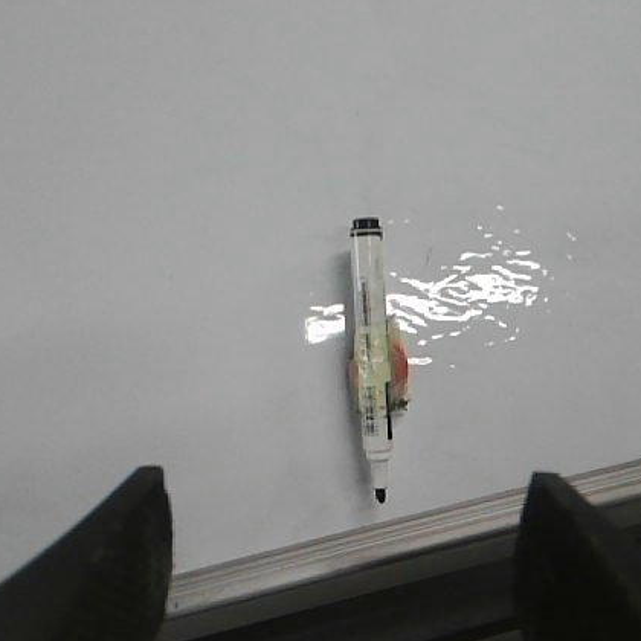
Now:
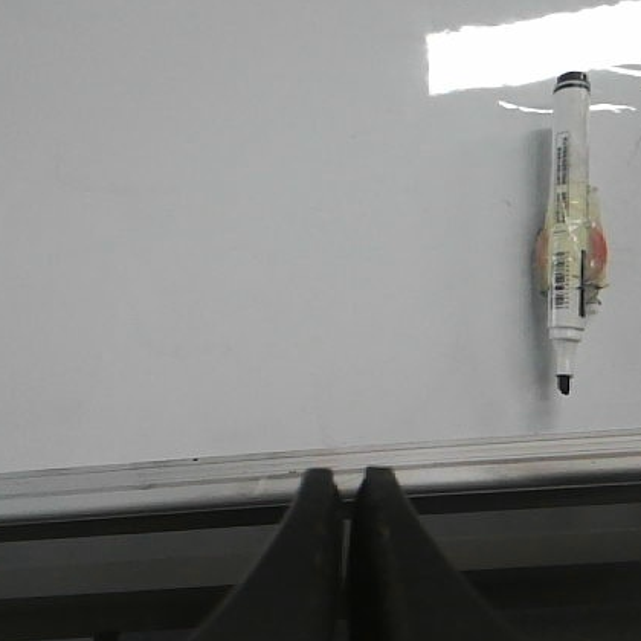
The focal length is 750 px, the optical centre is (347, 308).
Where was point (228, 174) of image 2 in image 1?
[54, 330]
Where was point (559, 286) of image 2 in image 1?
[369, 416]
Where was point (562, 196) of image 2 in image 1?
[365, 336]
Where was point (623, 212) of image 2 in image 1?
[419, 323]
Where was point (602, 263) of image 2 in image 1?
[404, 380]
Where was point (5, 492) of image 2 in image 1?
out of view
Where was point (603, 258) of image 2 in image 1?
[405, 375]
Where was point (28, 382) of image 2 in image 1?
out of view
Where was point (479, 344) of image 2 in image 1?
[309, 458]
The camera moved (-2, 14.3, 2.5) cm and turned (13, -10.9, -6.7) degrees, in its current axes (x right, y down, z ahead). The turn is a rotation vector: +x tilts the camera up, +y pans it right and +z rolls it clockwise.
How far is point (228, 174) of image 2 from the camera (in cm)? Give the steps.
Same point in image 1: (54, 330)
Lens distortion: small
With the camera's turn undone = (54, 330) rotated by (-13, 10.9, 6.7) degrees = (193, 473)
Parallax in y = 473 − 174 = 299 px
Pixels from centre = 473 − 308 = 165 px
Depth = (focal length × move down − pixels from centre × move ahead) / parallax = (750 × 14.3 − 165 × 2.5) / 299 = (10725 − 412.5) / 299 = 10312.5 / 299 = 34.5 cm
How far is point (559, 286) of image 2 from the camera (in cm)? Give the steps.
Same point in image 1: (369, 416)
Lens distortion: small
With the camera's turn undone = (369, 416) rotated by (-13, 10.9, 6.7) degrees = (496, 615)
Parallax in y = 615 − 286 = 329 px
Pixels from centre = 615 − 308 = 307 px
Depth = (focal length × move down − pixels from centre × move ahead) / parallax = (750 × 14.3 − 307 × 2.5) / 329 = (10725 − 767.5) / 329 = 9957.5 / 329 = 30.3 cm
